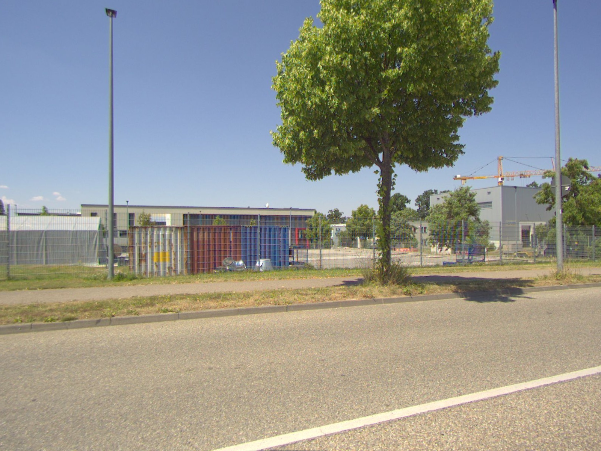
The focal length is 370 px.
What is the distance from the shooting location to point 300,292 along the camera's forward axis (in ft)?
24.6

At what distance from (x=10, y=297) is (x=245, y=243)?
428 inches

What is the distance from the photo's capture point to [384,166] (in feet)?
28.7

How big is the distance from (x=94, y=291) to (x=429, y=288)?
7.48m

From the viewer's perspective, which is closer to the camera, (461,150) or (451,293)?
(451,293)

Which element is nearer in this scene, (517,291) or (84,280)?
(517,291)

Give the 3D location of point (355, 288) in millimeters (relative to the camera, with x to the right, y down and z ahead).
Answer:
(1187, 1307, 7960)

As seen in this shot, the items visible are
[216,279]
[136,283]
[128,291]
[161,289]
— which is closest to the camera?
[128,291]

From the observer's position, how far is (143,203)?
2743 inches

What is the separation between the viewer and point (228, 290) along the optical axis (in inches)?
310

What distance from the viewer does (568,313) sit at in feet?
22.0

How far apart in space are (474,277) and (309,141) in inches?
243

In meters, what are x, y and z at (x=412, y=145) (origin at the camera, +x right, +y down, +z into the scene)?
(2.98, -2.05, 9.89)

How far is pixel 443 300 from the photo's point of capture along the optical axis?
7656mm

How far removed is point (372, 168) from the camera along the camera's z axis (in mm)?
8784

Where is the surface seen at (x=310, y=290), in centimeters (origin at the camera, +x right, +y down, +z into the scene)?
(19, 129, 761)

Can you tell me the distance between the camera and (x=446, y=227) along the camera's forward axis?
151ft

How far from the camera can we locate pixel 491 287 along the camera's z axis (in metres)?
8.99

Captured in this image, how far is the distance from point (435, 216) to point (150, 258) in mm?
38206

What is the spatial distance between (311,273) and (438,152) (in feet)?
17.0

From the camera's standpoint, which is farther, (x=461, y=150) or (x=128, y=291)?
(x=461, y=150)

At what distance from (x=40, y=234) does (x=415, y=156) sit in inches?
1291

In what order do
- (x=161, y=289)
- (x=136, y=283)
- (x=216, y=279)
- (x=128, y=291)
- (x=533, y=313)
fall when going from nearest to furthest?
(x=533, y=313)
(x=128, y=291)
(x=161, y=289)
(x=136, y=283)
(x=216, y=279)
